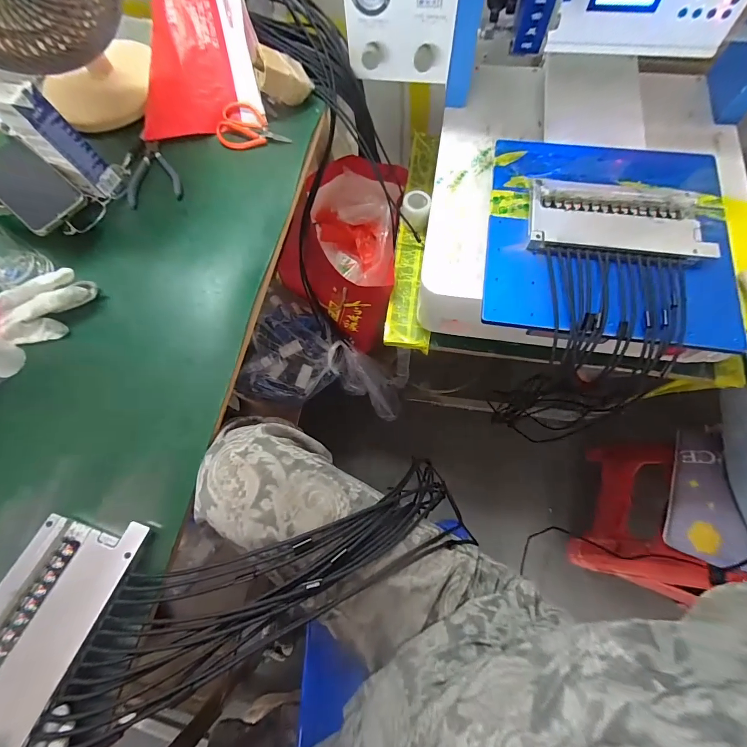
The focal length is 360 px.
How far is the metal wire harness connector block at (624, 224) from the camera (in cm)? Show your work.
Edges: (528, 232), (719, 246)
Real size ≈ 24.5 cm
Size in the image = √((719 − 528)² + (246 − 232)²) = 192 px
Distance = focal length × real size / size in the image = 360 × 24.5 / 192 = 45.9 cm
